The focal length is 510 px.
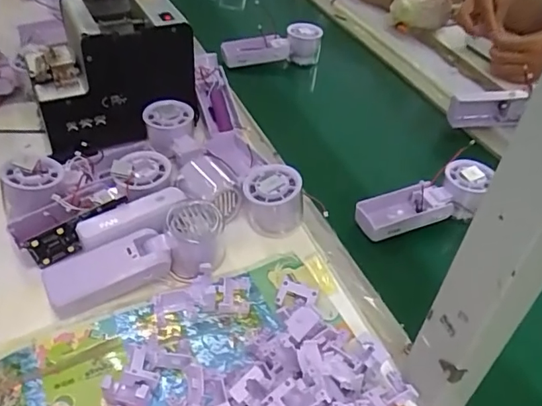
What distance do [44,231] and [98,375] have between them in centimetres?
15.3

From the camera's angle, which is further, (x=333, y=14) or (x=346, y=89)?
(x=333, y=14)

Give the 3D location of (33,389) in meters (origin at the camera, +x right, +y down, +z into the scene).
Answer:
(-0.187, 0.147, 0.399)

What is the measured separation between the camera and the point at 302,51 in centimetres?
88.6

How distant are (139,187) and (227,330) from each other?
171 millimetres

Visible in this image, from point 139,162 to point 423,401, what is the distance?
35.8cm

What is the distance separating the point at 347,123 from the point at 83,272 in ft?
1.745

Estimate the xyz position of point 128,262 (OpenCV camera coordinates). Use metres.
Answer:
(-0.130, 0.054, 0.466)

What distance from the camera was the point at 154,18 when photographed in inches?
24.62

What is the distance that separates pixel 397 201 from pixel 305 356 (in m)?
0.274

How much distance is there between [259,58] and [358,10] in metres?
0.384

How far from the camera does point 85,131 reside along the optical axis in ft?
2.052

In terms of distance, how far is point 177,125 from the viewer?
60.5cm

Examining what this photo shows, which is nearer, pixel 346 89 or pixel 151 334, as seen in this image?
pixel 151 334

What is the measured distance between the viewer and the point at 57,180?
0.522 m

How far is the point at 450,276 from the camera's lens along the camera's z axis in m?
0.340

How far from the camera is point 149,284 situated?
47.8cm

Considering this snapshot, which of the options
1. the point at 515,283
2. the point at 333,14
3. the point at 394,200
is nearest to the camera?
the point at 515,283

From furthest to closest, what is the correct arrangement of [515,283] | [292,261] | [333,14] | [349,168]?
[333,14], [349,168], [292,261], [515,283]

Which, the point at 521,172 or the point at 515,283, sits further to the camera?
the point at 515,283

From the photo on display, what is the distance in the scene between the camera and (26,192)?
0.510 metres

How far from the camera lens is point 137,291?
0.474m

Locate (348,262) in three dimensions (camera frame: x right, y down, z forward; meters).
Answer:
(0.080, 0.061, 0.531)
